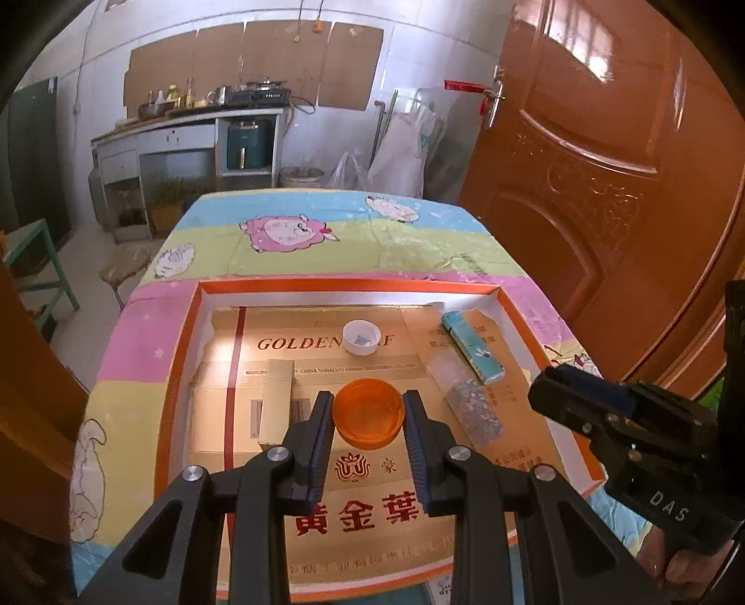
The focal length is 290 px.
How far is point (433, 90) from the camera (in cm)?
143.8
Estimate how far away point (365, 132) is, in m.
1.595
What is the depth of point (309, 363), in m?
0.213
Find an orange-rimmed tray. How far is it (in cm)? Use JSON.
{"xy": [368, 538], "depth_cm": 13.4}
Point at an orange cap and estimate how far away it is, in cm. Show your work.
Location: (368, 406)
Edge pixels: (368, 378), (368, 449)
Apparent size = 449 - 378 = 71 px
True size ≈ 3.0 cm
Distance from the camera = focal length × true size / apparent size = 290 × 3.0 / 71 = 12.3 cm
